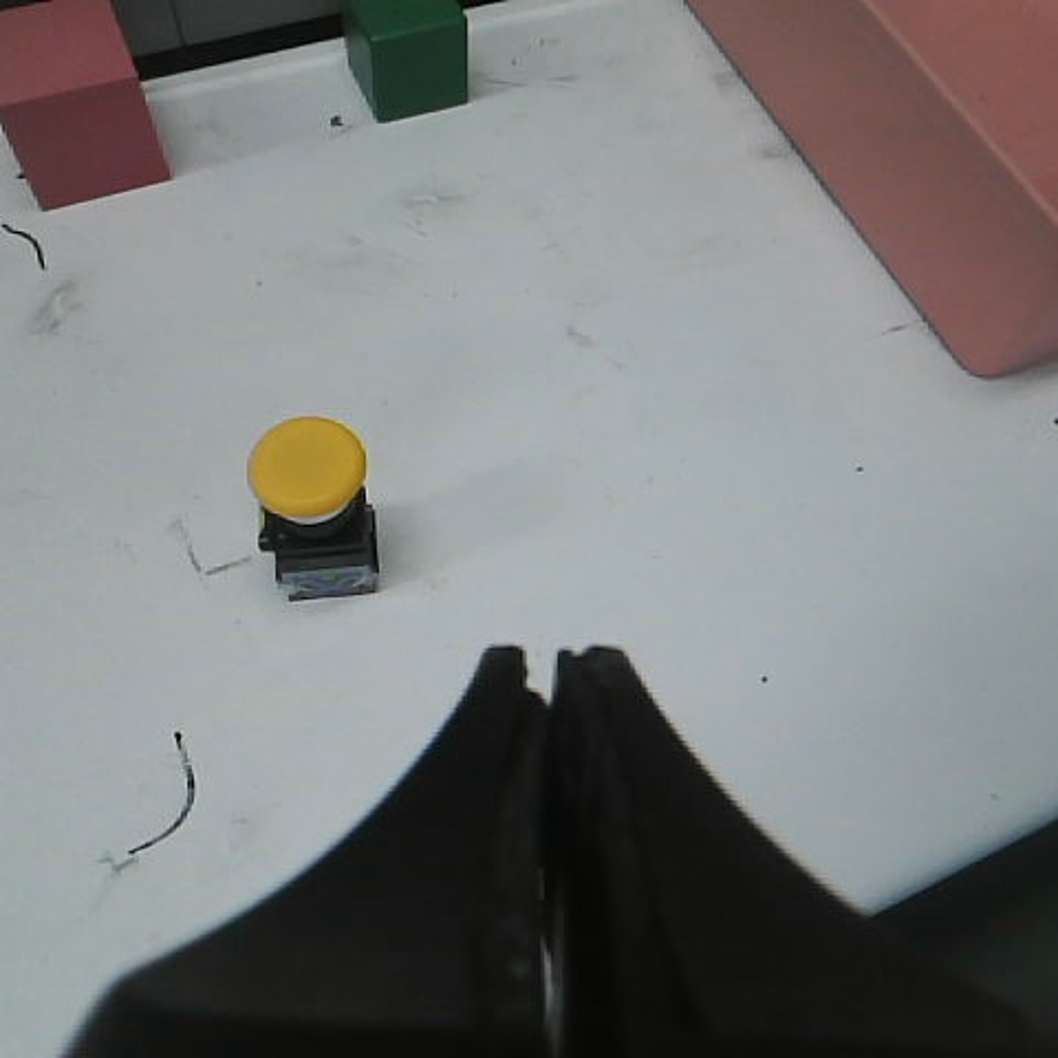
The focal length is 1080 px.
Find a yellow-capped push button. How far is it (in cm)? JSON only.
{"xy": [307, 468], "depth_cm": 34.8}
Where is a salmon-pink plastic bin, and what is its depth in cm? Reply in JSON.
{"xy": [1052, 164], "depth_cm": 55.2}
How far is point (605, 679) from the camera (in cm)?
11.1
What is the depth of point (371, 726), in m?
0.38
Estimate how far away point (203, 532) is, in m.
0.42
